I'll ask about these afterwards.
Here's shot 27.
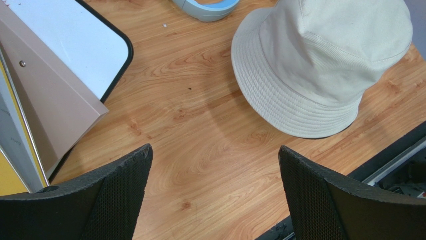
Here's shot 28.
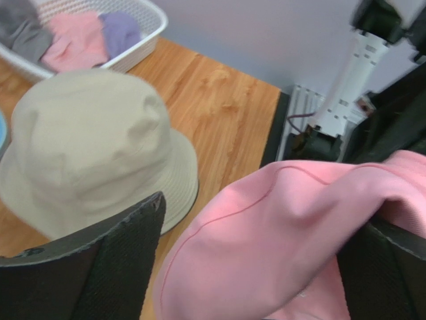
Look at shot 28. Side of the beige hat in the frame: left.
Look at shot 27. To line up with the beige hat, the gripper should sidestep right.
